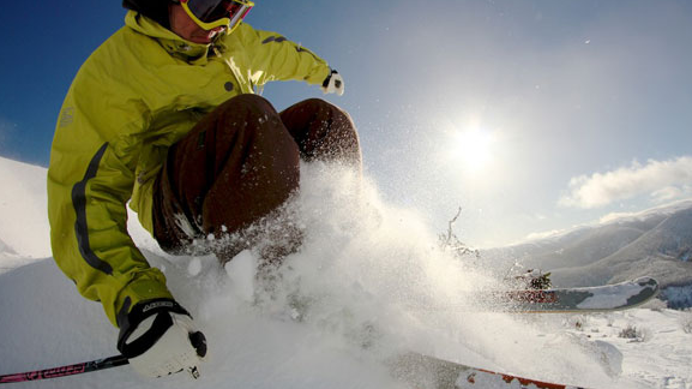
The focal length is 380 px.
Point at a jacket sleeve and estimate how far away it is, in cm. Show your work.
Position in the image: (98, 193)
Edge pixels: (89, 59), (113, 323)
Span in pixels = sqrt((113 - 89)^2 + (323 - 59)^2) = 265 px
Actual span ≈ 55.4 cm
Distance from the camera = focal length * actual span / span in pixels = 380 * 55.4 / 265 = 79.4 cm
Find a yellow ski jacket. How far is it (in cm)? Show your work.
Position in the image: (139, 141)
Edge pixels: (60, 265), (242, 23)
Span in pixels = sqrt((242 - 60)^2 + (265 - 23)^2) = 303 px
Actual span ≈ 70.0 cm
Distance from the camera = focal length * actual span / span in pixels = 380 * 70.0 / 303 = 87.8 cm
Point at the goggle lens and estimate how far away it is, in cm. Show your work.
Position in the image: (211, 6)
Edge pixels: (186, 3), (238, 11)
Span in pixels = sqrt((238 - 186)^2 + (11 - 3)^2) = 53 px
Actual span ≈ 13.4 cm
Distance from the camera = focal length * actual span / span in pixels = 380 * 13.4 / 53 = 96.1 cm
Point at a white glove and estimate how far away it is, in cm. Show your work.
Position in the image: (161, 339)
Edge pixels: (118, 319), (202, 359)
Span in pixels = sqrt((202 - 118)^2 + (359 - 319)^2) = 93 px
Actual span ≈ 16.4 cm
Distance from the camera = focal length * actual span / span in pixels = 380 * 16.4 / 93 = 67.0 cm
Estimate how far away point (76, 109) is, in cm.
81.9
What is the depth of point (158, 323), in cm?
66.3
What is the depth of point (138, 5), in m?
0.94
